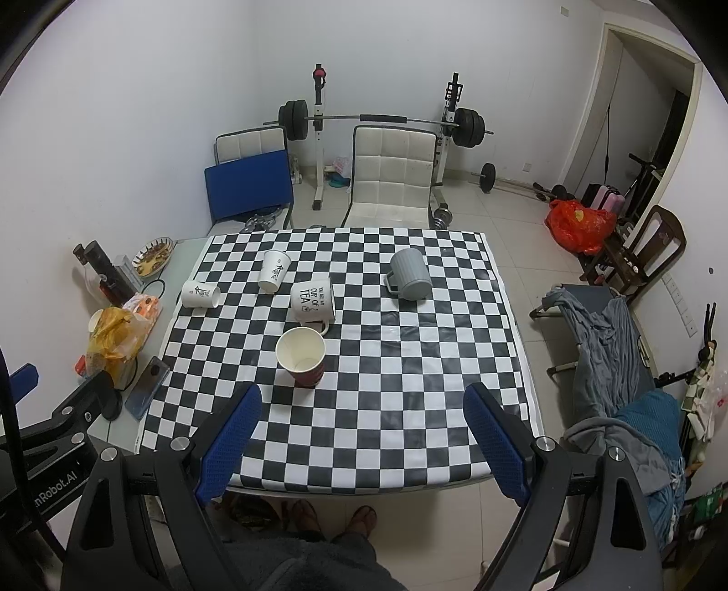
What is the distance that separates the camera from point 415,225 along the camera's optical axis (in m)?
1.366

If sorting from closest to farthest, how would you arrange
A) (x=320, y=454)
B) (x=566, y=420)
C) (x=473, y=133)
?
(x=320, y=454)
(x=566, y=420)
(x=473, y=133)

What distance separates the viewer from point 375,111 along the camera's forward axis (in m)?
2.002

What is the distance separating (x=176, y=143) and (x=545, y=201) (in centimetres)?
323.5

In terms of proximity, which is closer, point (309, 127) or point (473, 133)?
point (473, 133)

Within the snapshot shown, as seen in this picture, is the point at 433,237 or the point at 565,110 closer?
the point at 433,237

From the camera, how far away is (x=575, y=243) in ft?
6.104

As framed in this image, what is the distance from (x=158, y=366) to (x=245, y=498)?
0.671 meters

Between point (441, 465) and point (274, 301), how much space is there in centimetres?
52.7

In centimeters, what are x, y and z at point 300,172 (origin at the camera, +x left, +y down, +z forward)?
(59.3, -116.7, 245.0)

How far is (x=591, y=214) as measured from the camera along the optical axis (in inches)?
67.88

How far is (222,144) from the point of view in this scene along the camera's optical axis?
123.0cm

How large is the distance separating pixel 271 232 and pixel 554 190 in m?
2.917

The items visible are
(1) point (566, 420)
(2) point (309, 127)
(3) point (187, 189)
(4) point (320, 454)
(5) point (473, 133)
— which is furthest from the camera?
(2) point (309, 127)

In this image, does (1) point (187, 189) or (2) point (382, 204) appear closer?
(1) point (187, 189)

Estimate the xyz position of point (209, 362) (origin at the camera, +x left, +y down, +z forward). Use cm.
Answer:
(35.3, 15.1, 56.3)

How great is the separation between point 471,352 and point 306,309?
378 millimetres

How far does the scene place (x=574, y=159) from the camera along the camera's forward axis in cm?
213.3

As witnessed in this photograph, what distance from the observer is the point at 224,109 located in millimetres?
1242

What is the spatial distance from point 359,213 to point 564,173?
259.3 cm

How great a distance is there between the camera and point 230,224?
1346 millimetres

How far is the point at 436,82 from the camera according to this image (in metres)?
1.767

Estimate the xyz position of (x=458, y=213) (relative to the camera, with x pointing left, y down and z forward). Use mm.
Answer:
(-778, -676, 2171)
